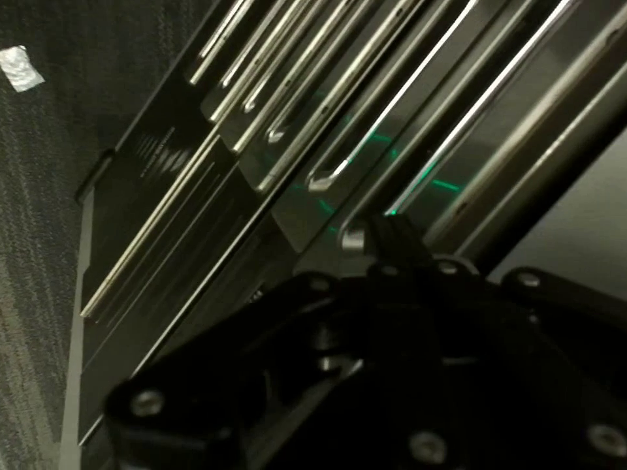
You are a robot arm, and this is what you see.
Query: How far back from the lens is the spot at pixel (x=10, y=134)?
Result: About 37.2 in.
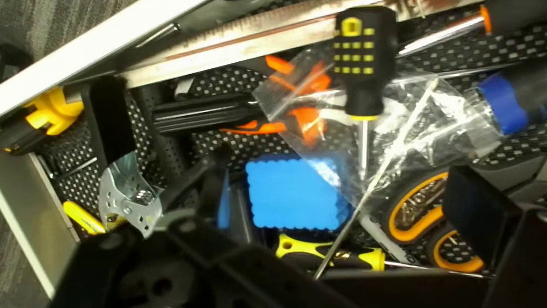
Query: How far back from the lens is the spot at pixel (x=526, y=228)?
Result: About 4.2 in.
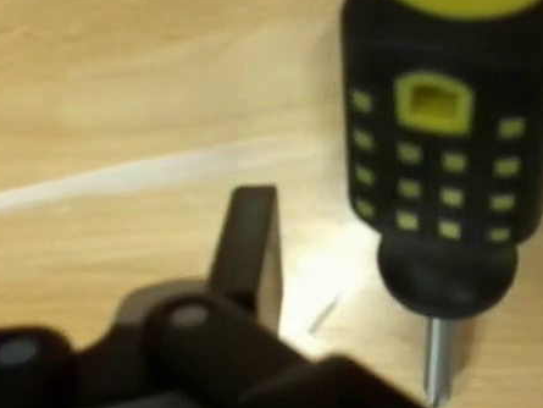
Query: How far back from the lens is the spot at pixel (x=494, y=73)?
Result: About 5.3 in.
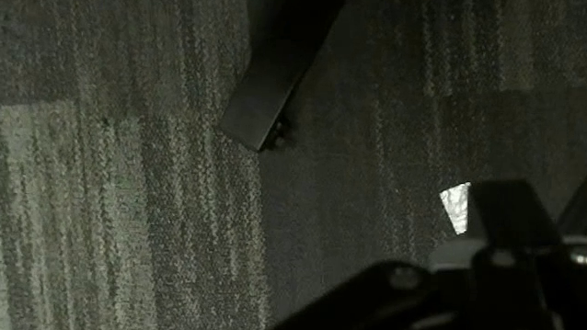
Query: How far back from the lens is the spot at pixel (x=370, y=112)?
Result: About 43.7 in.
